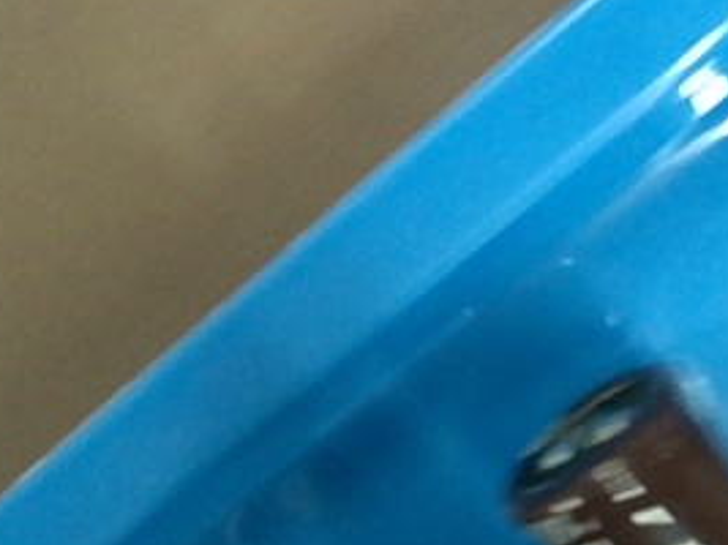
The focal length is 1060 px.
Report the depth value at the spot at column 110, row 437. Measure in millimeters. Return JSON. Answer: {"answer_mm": 132}
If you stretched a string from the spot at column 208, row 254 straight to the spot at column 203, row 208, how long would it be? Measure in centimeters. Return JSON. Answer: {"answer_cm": 0.7}
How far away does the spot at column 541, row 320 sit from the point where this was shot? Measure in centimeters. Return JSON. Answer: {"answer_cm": 15.1}
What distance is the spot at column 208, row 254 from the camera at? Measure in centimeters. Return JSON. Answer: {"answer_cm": 16.1}
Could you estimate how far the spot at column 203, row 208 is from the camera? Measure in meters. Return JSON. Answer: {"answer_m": 0.160}
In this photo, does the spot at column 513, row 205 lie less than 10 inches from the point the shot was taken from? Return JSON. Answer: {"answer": true}
